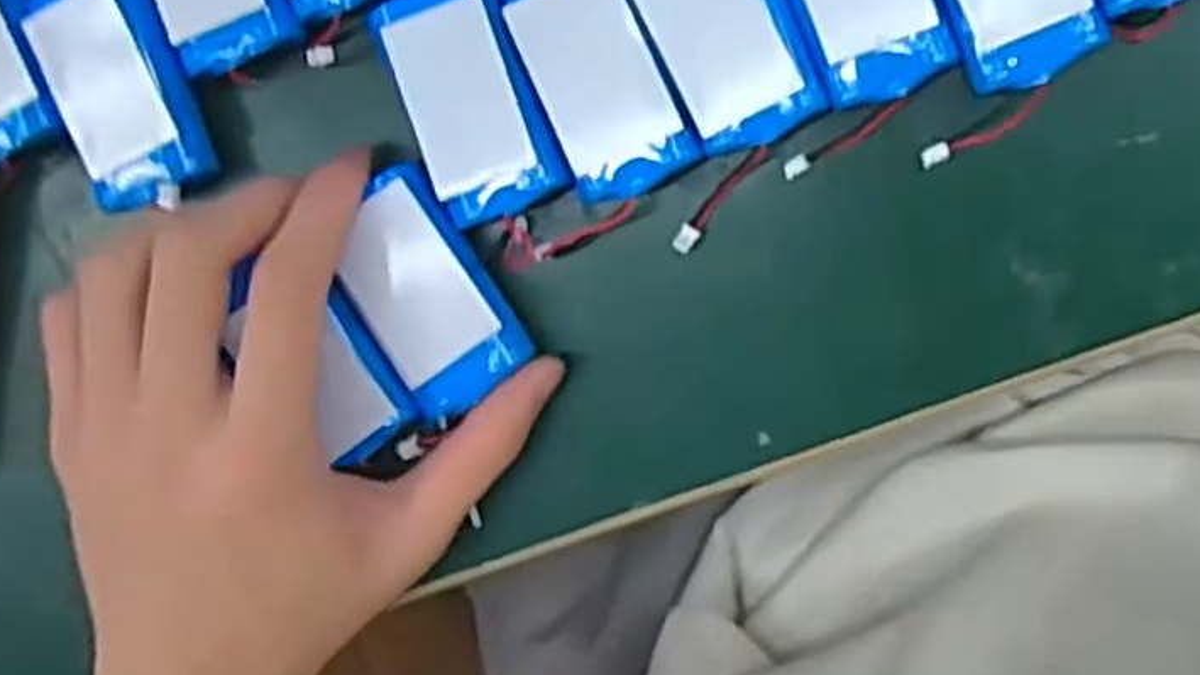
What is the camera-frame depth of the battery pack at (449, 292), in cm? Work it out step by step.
Opposite edges: (368, 185), (497, 387)
Actual span parallel to the image plane ≈ 6.7 cm
Apparent span = √((497 − 368)² + (387 − 185)²) = 240 px
Focal length ≈ 1140 px
Distance = focal length × actual span ÷ apparent span = 1140 × 6.7 ÷ 240 = 31.8 cm
